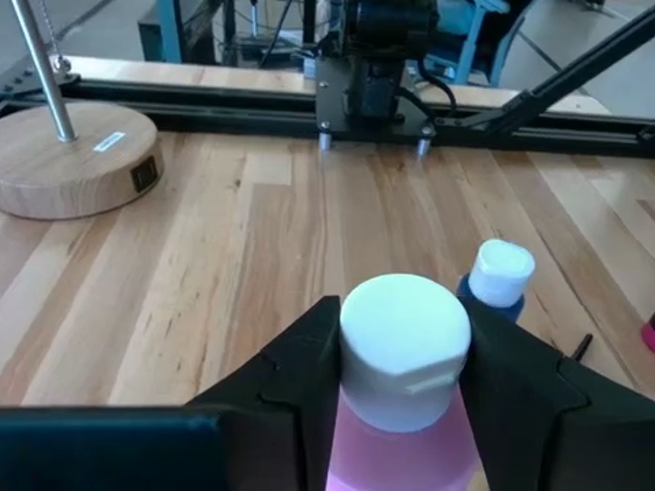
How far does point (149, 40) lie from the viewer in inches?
71.43

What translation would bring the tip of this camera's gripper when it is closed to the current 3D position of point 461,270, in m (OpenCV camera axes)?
(0.086, 0.000, 0.228)

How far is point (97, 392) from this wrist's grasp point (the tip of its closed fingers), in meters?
0.210

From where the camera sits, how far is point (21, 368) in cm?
25.7

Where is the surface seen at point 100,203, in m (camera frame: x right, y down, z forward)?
(-0.177, -0.032, 0.358)

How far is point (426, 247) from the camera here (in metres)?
0.356

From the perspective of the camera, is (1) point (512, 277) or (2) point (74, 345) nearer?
(1) point (512, 277)

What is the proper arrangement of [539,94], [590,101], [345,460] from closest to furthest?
[345,460] < [539,94] < [590,101]

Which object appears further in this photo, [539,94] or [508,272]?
[539,94]

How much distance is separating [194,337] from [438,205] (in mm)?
239

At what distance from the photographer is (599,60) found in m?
0.425

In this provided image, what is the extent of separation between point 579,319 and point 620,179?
243mm

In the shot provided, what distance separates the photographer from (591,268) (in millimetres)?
348

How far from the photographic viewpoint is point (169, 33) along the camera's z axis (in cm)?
137.8

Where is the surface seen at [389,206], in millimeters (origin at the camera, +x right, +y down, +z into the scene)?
(56, -35, 394)

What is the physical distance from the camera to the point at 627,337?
0.963 ft

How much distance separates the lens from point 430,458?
94mm

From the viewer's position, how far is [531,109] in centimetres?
45.9

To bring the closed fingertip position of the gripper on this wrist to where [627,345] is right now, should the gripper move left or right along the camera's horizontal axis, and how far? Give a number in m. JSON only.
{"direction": "right", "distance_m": 0.189}

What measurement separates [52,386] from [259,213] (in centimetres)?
18.8

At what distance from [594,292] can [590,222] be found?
0.097m

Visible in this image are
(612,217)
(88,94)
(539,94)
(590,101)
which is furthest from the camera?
(590,101)

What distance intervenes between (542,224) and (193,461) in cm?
40.9

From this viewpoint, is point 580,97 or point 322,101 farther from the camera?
point 580,97

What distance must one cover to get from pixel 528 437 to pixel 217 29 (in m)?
2.563

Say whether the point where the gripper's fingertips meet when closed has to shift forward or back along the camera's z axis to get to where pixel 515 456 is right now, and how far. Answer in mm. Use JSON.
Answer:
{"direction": "back", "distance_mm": 38}

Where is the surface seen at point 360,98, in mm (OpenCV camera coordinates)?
(35, -153, 460)
